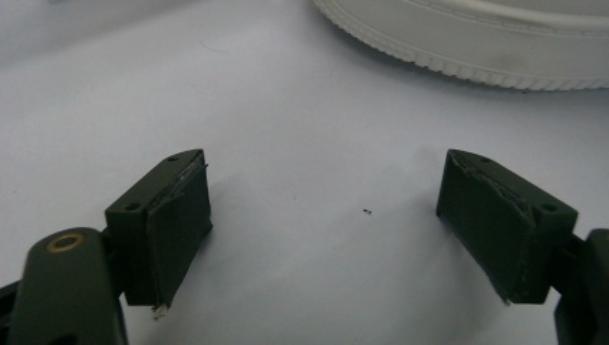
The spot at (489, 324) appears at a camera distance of 89 millimetres.
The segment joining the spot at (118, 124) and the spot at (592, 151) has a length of 179 millimetres.
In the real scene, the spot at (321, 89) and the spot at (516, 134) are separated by 77 millimetres, point to point.
